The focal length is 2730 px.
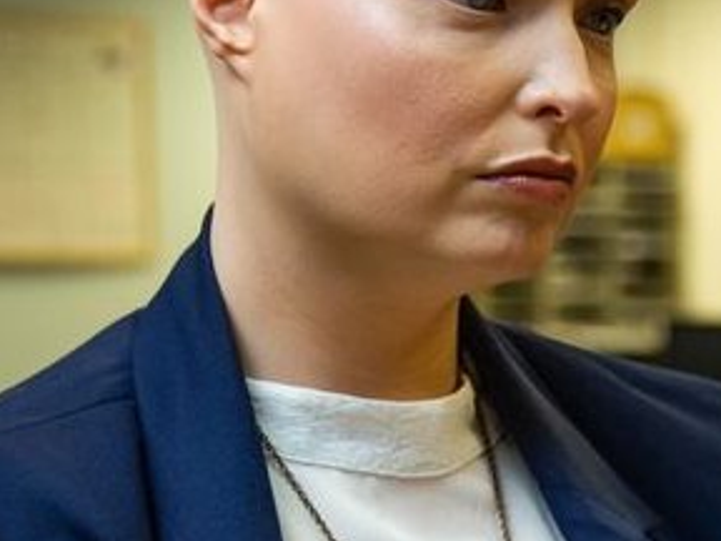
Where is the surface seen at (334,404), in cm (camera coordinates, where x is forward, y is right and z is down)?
(121, -1, 6)

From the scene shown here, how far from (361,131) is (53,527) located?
0.20m

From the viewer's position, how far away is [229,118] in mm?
1212

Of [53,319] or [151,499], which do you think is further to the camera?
[53,319]

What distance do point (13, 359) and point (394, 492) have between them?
7.02 m

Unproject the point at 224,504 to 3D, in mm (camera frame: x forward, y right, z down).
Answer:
(1139, -57, 97)

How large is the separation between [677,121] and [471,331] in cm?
777

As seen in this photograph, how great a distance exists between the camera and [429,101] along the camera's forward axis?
1.12 metres

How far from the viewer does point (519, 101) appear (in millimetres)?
1127

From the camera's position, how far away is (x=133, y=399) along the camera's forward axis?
118 cm

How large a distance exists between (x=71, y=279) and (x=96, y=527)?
7186 millimetres

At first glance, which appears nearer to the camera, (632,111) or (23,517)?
(23,517)

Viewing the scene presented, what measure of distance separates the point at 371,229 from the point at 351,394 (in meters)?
0.11

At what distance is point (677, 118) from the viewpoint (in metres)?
9.01

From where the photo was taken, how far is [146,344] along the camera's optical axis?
120cm

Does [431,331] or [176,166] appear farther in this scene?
[176,166]

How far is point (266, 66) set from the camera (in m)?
1.16

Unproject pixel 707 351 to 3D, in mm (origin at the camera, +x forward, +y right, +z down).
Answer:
(4747, 605, 142)

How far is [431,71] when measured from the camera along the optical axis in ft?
3.67

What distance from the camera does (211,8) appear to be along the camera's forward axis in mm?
1192

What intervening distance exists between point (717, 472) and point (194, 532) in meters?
0.31
